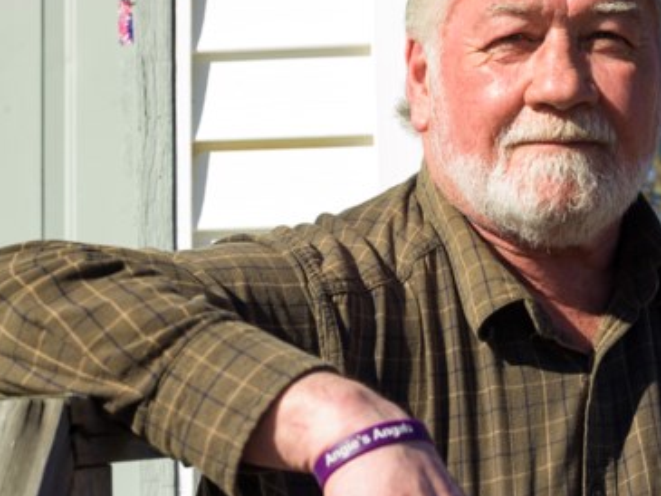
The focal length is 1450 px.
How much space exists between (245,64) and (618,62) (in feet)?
3.30

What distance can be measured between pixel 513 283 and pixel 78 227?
1159 mm

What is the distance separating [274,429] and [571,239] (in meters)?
0.67

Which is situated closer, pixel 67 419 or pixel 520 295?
pixel 67 419

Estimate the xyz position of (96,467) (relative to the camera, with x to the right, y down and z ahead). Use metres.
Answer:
(-0.20, 0.18, 1.20)

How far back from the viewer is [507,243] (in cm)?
176

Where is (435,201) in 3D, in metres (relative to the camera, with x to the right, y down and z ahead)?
(0.13, -0.06, 1.79)

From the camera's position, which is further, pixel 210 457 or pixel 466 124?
pixel 466 124

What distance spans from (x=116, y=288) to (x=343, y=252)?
0.40 m

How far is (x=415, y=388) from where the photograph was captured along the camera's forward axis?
1.61 m

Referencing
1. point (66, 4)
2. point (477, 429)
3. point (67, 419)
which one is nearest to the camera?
point (67, 419)

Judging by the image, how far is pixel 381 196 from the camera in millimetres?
1866

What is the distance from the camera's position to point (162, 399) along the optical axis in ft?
3.96

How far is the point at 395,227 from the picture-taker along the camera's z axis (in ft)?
5.82

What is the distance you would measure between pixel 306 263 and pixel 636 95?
462mm

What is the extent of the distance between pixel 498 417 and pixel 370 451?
1.73 feet

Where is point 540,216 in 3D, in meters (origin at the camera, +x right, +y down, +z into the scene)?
(0.24, -0.04, 1.70)

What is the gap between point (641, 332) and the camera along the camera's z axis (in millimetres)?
1750

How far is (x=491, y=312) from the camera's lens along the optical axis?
164cm

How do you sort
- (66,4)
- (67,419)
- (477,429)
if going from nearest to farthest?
(67,419) < (477,429) < (66,4)

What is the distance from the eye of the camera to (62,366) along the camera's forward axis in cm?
125

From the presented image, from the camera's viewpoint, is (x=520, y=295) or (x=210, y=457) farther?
(x=520, y=295)

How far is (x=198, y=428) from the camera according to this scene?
1.19 meters
